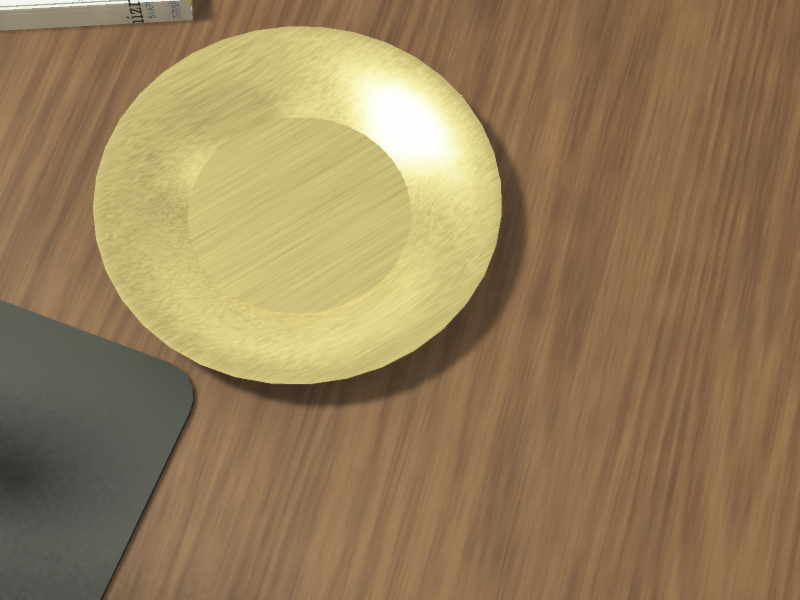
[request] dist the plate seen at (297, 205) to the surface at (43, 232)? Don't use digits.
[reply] Ninety-one millimetres
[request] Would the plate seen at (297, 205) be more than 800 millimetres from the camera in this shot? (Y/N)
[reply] N
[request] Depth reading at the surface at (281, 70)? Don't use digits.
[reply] Five hundred eighty-five millimetres
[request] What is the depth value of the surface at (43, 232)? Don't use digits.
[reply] Five hundred sixty-eight millimetres
